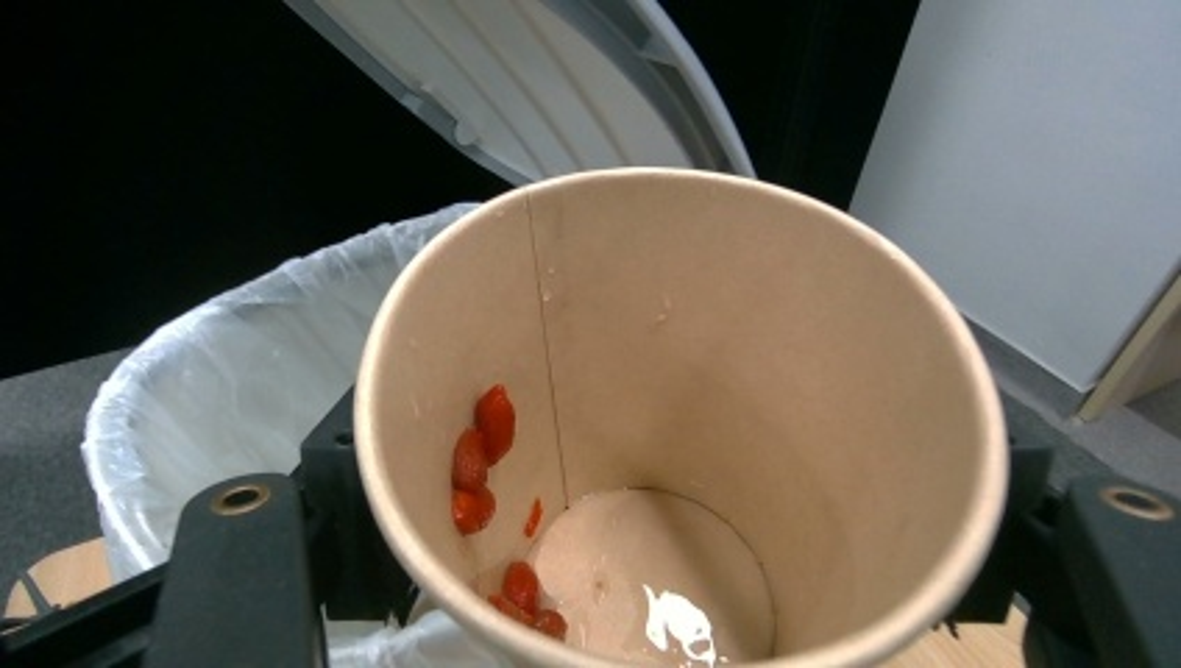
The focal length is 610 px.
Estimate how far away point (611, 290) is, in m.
0.12
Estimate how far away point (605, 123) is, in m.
0.19
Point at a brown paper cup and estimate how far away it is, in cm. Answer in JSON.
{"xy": [731, 354], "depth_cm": 12.1}
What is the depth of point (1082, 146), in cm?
115.3
